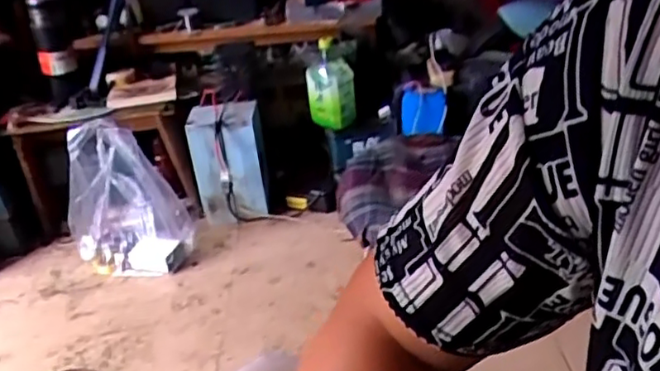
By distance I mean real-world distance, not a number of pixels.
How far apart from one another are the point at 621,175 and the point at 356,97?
128.7 cm

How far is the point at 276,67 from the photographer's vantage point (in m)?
1.775

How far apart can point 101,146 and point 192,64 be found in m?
0.567

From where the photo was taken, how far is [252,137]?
1499 mm

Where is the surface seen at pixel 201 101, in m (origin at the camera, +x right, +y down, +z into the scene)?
(-0.317, -0.207, 1.555)

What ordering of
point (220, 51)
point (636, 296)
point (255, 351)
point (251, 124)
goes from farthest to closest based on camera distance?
point (220, 51)
point (251, 124)
point (255, 351)
point (636, 296)

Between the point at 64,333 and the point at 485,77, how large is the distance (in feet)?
3.439

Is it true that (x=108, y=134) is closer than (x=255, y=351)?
No

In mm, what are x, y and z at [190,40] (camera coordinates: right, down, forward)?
(-395, -411, 1784)

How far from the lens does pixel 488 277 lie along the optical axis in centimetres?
31.6

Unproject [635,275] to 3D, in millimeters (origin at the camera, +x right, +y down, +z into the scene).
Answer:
(129, 38, 265)

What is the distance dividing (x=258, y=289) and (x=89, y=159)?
45.6 cm

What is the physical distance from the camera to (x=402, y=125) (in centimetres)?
145.5

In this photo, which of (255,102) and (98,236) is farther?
(255,102)

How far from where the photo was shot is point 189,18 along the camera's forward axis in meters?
1.694

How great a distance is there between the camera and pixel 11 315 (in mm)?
1304

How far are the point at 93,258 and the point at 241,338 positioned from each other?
0.429 m

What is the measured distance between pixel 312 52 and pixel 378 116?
352 mm

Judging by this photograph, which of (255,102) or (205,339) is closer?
(205,339)

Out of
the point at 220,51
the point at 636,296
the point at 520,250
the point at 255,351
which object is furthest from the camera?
the point at 220,51

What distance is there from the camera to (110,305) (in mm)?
1308

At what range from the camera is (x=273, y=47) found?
1.755m

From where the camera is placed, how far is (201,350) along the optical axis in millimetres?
1183
